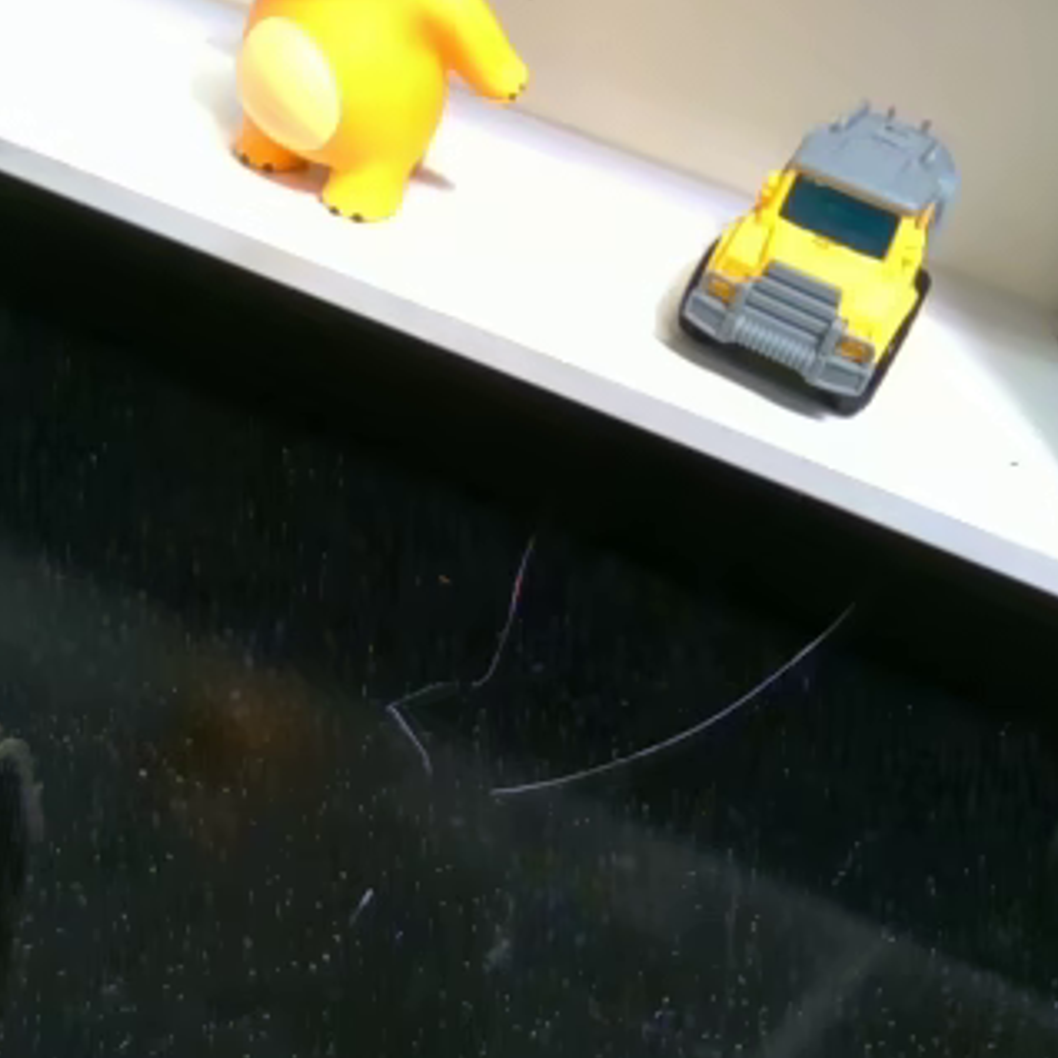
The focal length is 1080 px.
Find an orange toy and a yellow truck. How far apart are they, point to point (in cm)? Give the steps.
Orange toy: at (370, 18), depth ≈ 30.8 cm
Yellow truck: at (810, 284), depth ≈ 29.6 cm
Difference across the image ≈ 14.5 cm
Depth difference = 30.8 - 29.6 = 1.2 cm
Total distance = sqrt(difference across the image^2 + depth difference^2) = sqrt(14.5^2 + 1.2^2) = 14.5 cm
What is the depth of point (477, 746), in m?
0.306
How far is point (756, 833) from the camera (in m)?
0.307
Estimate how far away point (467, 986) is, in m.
0.250
